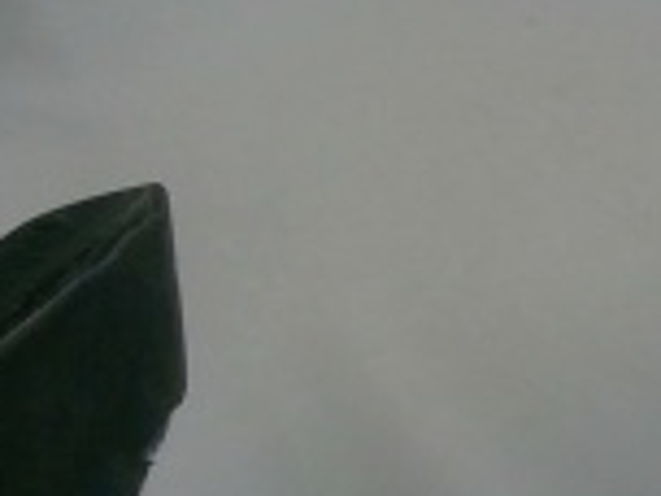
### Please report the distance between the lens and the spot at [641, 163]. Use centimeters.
Approximately 20.8 cm.

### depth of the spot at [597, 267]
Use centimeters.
Approximately 18.9 cm.

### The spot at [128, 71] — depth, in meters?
Approximately 0.269 m.

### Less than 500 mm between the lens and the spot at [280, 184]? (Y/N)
Y.

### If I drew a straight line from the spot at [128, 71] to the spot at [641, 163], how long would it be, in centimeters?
Approximately 14.1 cm.

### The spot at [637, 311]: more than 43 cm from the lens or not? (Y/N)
N.

